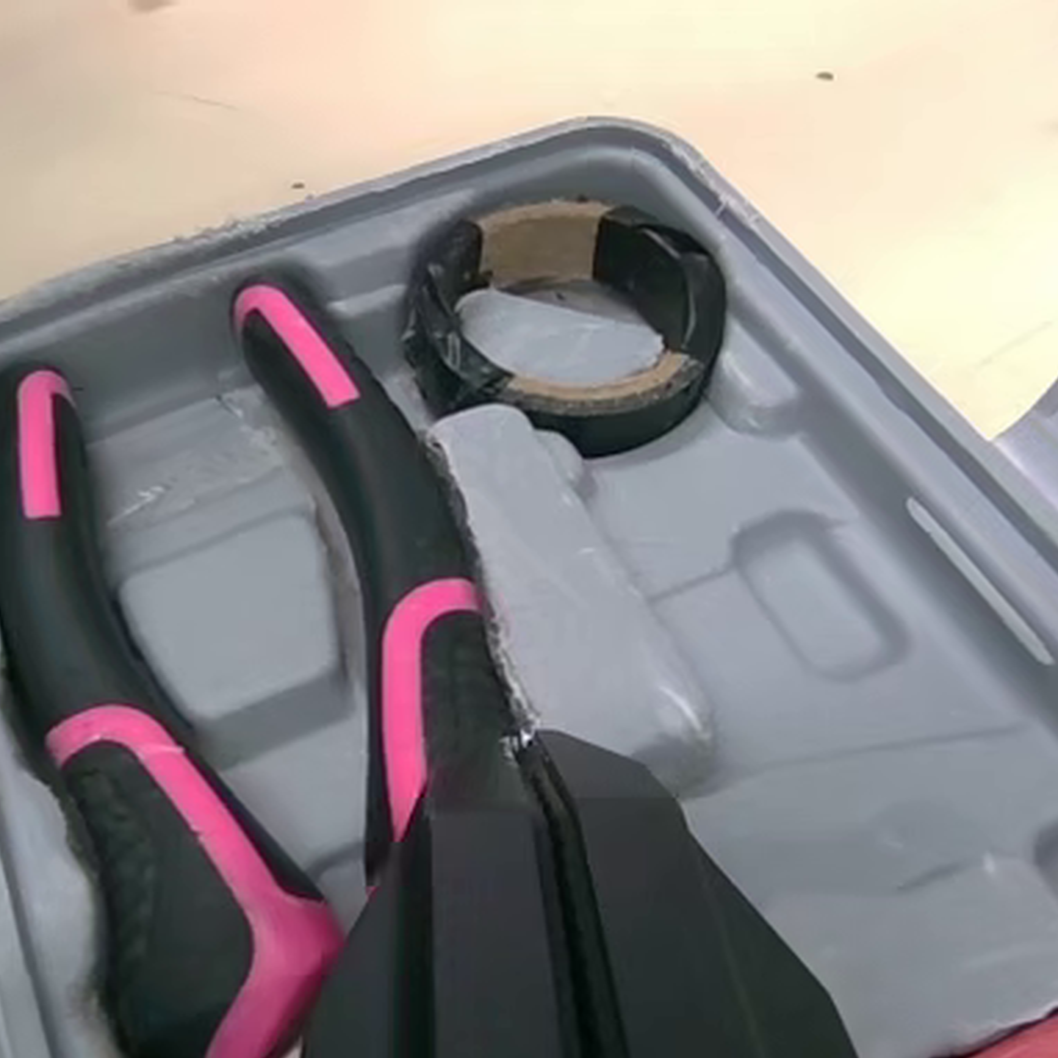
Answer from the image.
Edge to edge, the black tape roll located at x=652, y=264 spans 4.4 centimetres.
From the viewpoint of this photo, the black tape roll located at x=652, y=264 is 15.6 centimetres away.
